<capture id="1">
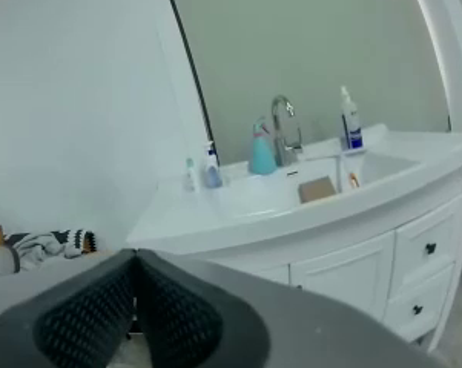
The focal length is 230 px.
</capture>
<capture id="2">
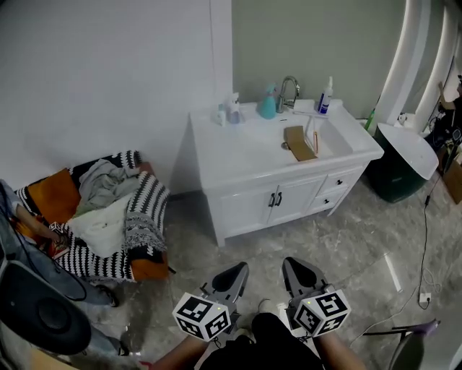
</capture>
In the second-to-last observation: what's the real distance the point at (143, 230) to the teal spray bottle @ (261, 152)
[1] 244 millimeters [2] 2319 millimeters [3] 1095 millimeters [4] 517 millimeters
4
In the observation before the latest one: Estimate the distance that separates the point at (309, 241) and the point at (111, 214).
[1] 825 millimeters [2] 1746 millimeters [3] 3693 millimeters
1
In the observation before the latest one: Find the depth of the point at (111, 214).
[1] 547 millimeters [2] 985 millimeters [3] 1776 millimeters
2
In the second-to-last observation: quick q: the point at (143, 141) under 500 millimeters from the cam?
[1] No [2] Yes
1
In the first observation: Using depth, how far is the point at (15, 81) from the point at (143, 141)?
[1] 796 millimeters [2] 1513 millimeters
1
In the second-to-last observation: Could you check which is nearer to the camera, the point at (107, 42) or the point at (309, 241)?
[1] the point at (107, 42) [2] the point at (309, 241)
2
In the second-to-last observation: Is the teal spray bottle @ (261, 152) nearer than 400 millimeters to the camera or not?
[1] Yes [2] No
2
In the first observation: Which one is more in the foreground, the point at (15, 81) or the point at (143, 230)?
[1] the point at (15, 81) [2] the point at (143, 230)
2
